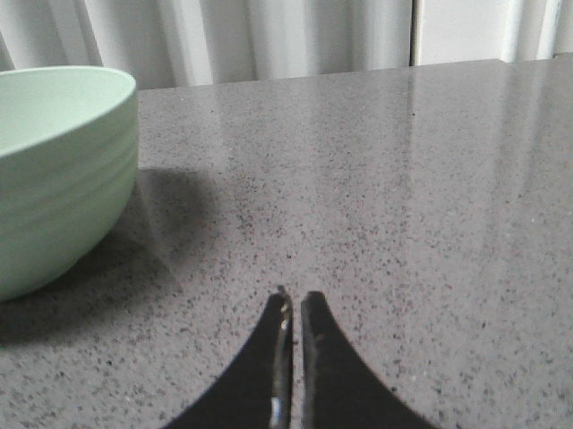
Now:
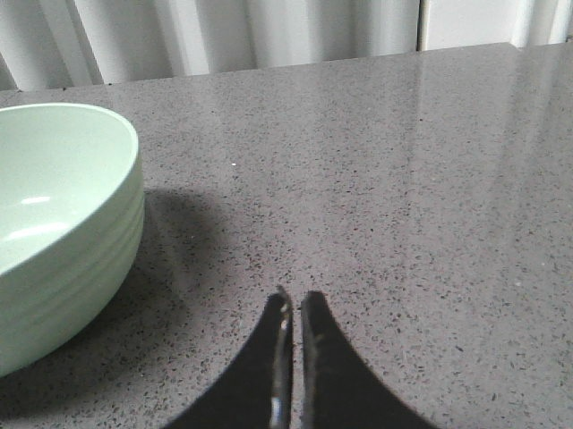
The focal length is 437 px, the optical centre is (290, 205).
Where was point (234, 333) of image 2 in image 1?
[222, 277]
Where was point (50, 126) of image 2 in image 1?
[53, 90]
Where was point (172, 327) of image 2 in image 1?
[161, 273]
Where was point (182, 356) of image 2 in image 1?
[169, 295]
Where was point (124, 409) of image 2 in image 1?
[105, 339]
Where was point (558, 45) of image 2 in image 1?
[545, 60]
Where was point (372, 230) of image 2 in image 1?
[363, 196]
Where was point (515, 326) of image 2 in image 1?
[505, 268]
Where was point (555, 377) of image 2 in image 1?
[547, 308]
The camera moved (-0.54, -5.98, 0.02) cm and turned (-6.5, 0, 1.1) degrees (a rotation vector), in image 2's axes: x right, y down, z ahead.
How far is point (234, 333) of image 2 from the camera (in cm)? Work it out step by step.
In image 1: (222, 277)
Lens distortion: small
Without the rotation = (222, 277) rotated by (6.5, 0, -1.1) degrees = (224, 228)
Disparity in y = 228 − 333 = -105 px
Pixels from centre = 228 − 205 = 23 px
Depth = (focal length × move down − pixels from centre × move ahead) / disparity = (437 × (-5.98) − 23 × 0.02) / (-105) = (-2613.26 − 0.46) / (-105) = -2613.72 / (-105) = 24.9 cm
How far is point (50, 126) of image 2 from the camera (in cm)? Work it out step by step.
In image 1: (53, 90)
Lens distortion: small
Without the rotation = (53, 90) rotated by (6.5, 0, -1.1) degrees = (42, 40)
Disparity in y = 40 − 126 = -86 px
Pixels from centre = 40 − 205 = -165 px
Depth = (focal length × move down − pixels from centre × move ahead) / disparity = (437 × (-5.98) − (-165) × 0.02) / (-86) = (-2613.26 − (-3.3)) / (-86) = -2609.96 / (-86) = 30.3 cm
